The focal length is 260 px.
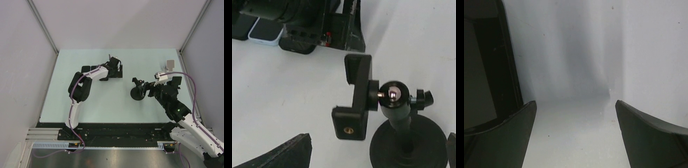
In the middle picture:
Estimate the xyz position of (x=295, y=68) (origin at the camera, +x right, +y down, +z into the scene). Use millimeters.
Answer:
(-88, -27, 496)

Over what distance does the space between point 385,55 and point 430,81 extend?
0.310 feet

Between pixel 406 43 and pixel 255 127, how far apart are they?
29.8 centimetres

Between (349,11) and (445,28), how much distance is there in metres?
0.185

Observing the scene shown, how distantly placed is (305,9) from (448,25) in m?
0.252

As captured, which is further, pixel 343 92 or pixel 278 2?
pixel 343 92

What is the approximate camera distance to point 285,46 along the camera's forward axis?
1.702ft

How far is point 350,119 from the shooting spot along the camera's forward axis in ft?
0.617

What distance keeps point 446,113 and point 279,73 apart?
0.309 metres

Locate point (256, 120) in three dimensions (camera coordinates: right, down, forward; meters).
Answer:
(-0.149, 0.064, 0.462)

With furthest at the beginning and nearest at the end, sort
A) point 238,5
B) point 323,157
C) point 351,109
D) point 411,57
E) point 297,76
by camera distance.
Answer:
point 297,76 → point 411,57 → point 323,157 → point 238,5 → point 351,109

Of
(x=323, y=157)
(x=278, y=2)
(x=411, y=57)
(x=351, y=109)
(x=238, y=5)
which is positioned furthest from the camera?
(x=411, y=57)

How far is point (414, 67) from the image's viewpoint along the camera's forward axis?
0.424 m

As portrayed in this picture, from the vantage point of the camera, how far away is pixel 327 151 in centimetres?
39.4

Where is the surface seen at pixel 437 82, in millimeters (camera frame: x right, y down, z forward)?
(150, -3, 399)

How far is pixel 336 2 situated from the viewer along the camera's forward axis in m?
0.544

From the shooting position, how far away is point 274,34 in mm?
539

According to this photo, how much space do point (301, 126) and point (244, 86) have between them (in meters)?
0.153

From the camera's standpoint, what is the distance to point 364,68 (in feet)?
0.723

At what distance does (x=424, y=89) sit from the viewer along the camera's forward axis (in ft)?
1.311

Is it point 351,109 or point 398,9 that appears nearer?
point 351,109

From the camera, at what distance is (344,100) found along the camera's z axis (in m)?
0.431
